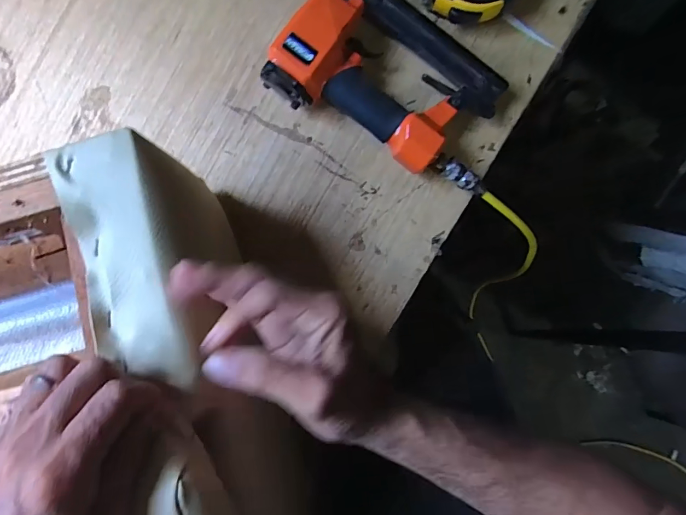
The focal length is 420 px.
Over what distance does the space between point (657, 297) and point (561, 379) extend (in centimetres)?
52.3

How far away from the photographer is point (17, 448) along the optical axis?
0.193 m

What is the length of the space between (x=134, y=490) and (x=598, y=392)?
1447mm

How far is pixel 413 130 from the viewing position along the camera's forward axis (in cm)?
41.1

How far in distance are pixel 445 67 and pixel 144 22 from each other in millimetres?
333

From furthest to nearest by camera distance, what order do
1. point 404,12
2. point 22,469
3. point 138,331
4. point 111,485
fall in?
point 404,12 > point 138,331 > point 111,485 > point 22,469

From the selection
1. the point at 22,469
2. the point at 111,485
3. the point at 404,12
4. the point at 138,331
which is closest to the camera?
the point at 22,469

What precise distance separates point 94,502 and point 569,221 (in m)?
1.401

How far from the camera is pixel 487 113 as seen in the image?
0.445 m

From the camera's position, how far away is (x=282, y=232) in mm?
464

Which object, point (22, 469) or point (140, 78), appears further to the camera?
point (140, 78)

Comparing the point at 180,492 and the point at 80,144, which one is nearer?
the point at 180,492

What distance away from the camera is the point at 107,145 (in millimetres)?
283

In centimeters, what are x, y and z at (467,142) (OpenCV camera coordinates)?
(13.6, -12.8, 46.3)

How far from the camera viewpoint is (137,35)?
1.435 ft

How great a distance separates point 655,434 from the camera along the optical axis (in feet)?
4.326

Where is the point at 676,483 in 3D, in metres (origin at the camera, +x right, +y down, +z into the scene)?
(1.060, 0.715, 1.441)

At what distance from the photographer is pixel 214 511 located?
0.796ft

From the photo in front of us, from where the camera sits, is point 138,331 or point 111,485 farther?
point 138,331

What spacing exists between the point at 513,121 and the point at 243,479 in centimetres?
43.0

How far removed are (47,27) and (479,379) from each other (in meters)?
0.747

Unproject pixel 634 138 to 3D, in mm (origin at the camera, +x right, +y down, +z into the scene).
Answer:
(832, -346, 1240)

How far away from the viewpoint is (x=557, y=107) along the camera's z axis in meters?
1.141
